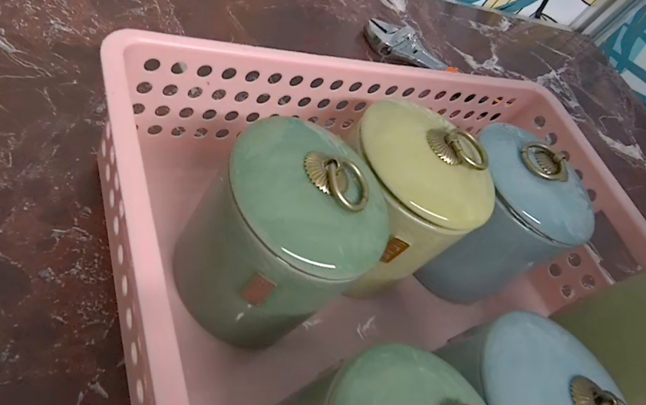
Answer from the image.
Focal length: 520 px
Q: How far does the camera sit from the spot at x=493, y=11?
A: 70.3 centimetres
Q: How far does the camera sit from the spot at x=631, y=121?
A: 71.5 centimetres
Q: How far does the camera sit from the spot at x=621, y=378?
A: 29.3 centimetres
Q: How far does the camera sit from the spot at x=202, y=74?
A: 26.6 centimetres
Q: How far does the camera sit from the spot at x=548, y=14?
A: 82.0 centimetres
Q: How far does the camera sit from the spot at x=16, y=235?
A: 23.3 centimetres
